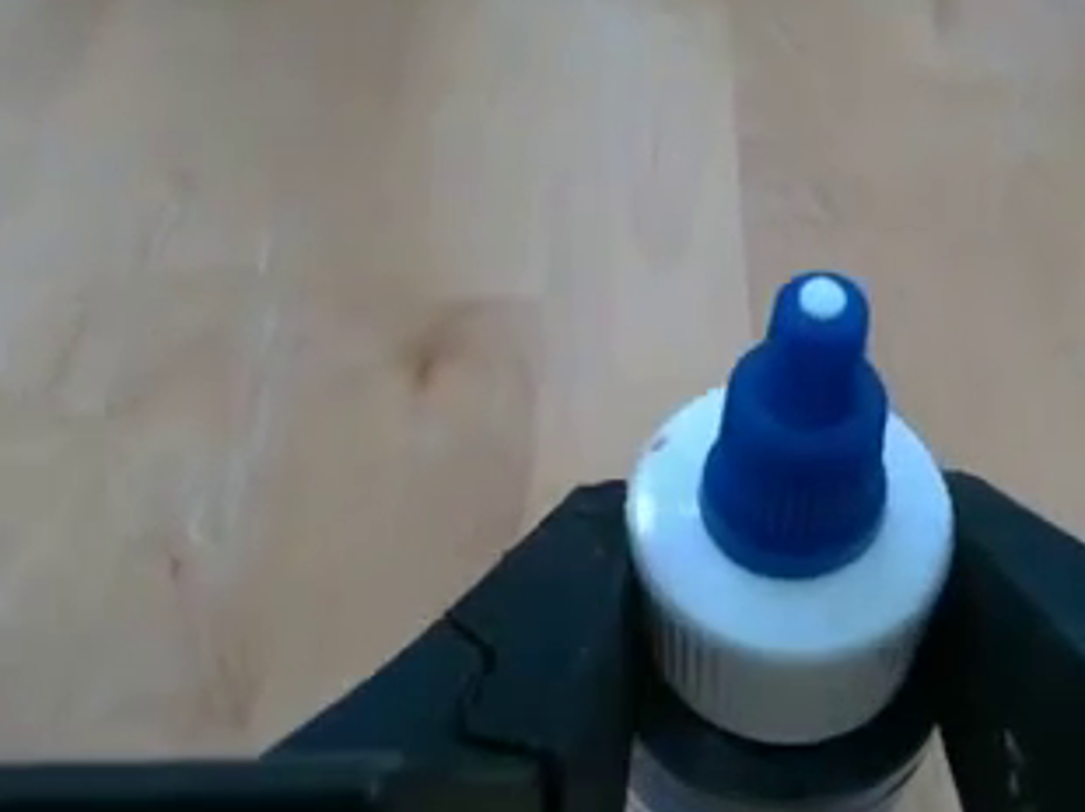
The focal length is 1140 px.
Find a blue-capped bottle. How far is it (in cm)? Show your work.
Position in the image: (785, 491)
Edges: (648, 599), (931, 602)
Span in the image = sqrt((931 - 648)^2 + (602 - 599)^2) = 283 px
Physical span ≈ 2.1 cm
Depth = focal length * physical span / span in the image = 1140 * 2.1 / 283 = 8.5 cm
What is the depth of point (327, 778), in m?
0.036
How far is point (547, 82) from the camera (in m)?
0.317
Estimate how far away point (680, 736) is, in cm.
9.3
